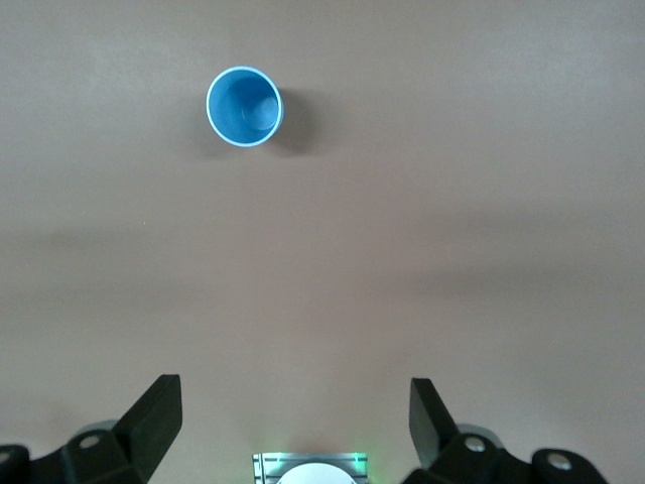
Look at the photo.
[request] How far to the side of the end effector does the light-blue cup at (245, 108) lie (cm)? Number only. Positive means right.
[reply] -8.7
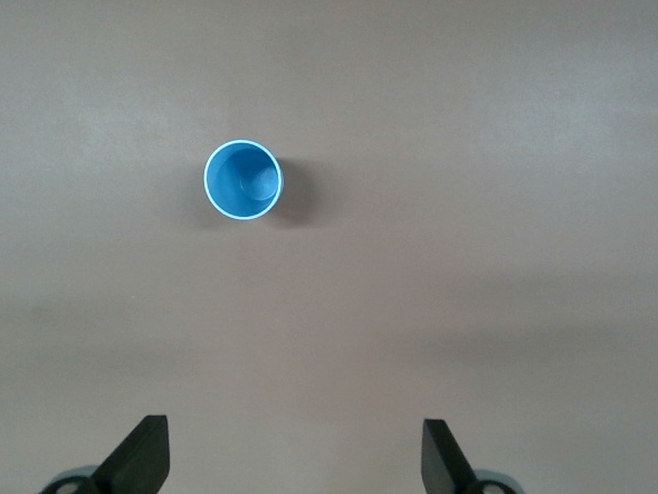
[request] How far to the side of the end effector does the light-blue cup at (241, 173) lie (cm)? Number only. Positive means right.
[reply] -9.0
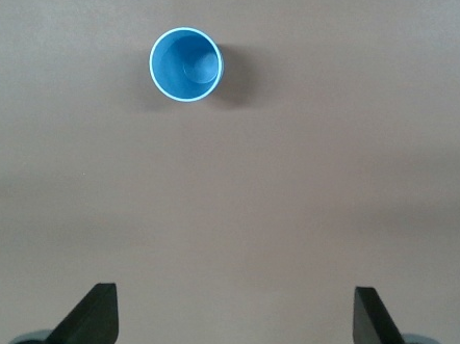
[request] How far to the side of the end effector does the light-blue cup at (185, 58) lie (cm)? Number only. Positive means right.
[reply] -9.0
